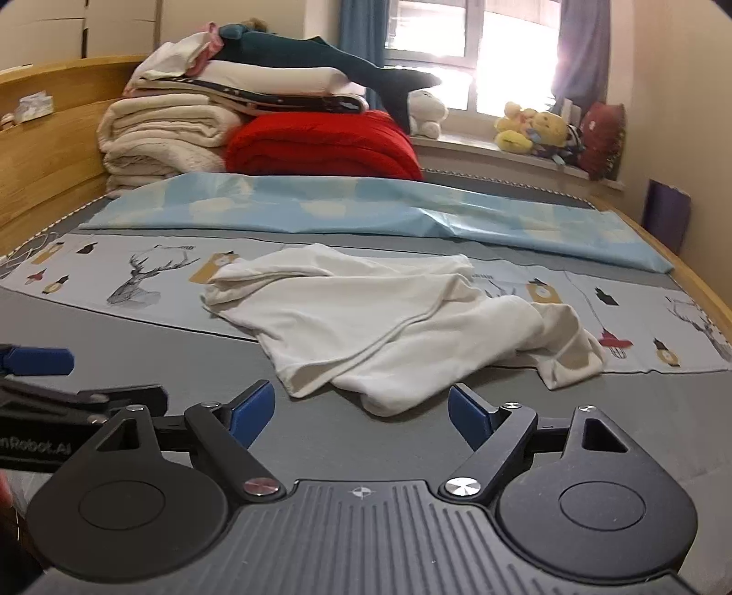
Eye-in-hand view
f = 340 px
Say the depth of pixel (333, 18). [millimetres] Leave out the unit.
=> 1397
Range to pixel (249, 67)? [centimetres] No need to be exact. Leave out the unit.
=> 89
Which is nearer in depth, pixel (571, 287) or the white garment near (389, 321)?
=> white garment near (389, 321)
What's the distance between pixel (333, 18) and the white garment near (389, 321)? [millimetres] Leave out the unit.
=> 1890
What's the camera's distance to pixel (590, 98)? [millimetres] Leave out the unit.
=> 1345
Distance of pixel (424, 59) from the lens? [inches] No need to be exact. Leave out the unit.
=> 72
